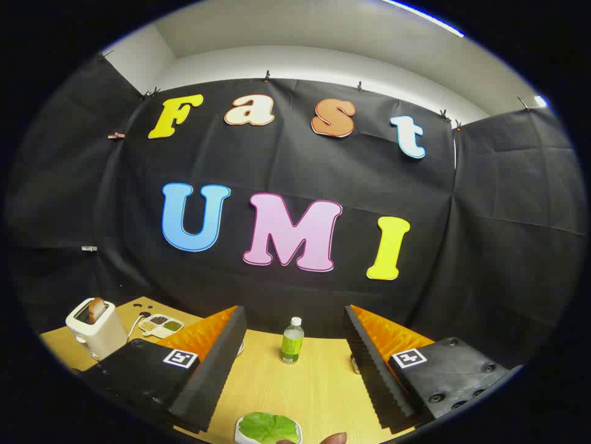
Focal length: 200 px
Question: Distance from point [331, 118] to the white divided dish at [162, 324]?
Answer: 1.217 m

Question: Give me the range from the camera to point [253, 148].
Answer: 0.777 m

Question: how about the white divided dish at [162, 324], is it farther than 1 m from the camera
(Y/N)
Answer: N

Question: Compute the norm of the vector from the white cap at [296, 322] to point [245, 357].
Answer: 0.261 m

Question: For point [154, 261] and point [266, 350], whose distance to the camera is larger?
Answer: Point [154, 261]

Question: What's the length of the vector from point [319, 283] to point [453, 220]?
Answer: 0.736 m

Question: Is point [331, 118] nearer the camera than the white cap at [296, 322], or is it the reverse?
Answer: The white cap at [296, 322]

